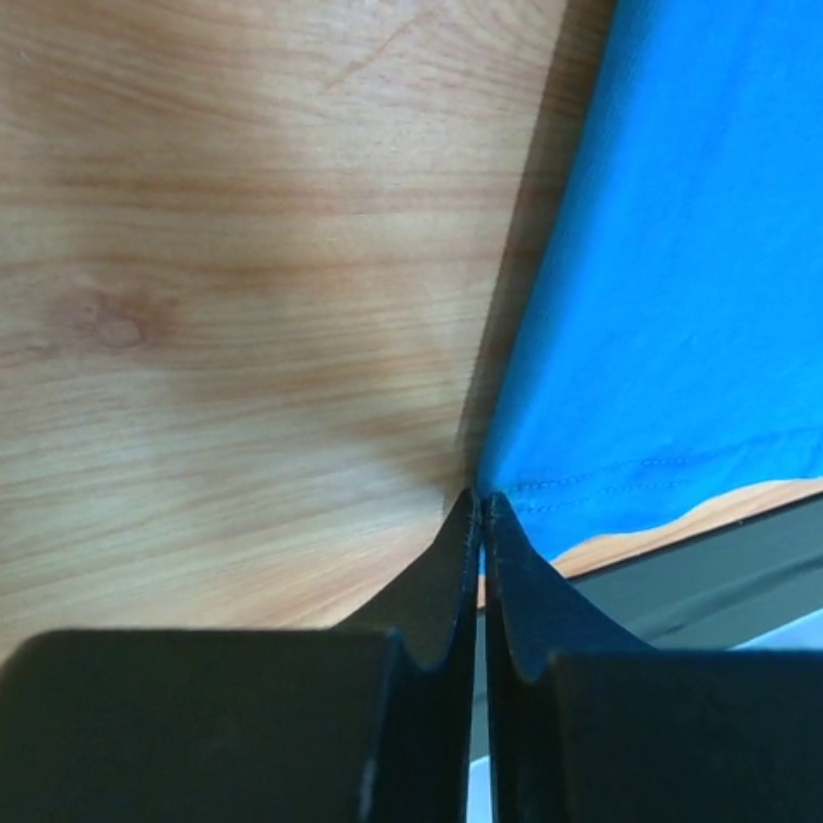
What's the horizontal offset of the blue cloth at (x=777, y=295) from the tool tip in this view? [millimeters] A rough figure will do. 64 millimeters right
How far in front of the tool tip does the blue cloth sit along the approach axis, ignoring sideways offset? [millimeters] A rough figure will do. 32 millimeters
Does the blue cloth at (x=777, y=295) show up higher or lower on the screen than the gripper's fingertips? higher
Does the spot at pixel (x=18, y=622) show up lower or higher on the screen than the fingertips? lower
